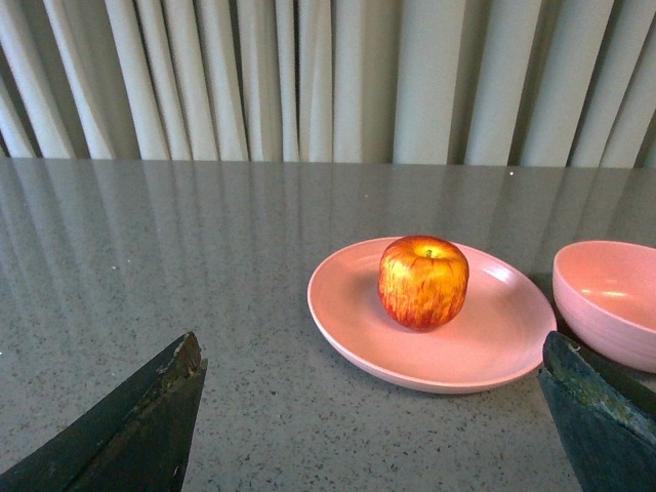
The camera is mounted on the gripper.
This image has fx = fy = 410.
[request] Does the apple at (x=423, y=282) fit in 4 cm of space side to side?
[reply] no
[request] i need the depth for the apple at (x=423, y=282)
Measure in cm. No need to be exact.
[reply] 29 cm
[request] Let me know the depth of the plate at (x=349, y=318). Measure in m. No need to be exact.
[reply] 0.34 m
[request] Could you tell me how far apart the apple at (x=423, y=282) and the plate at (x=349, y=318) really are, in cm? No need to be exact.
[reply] 7 cm
